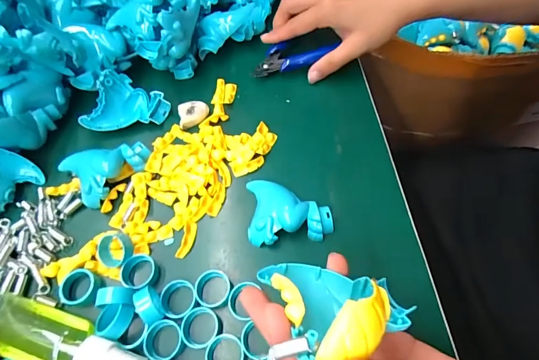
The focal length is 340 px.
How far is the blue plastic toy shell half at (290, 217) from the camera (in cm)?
28.0
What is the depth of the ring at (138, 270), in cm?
25.8
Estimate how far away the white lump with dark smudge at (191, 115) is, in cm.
33.3
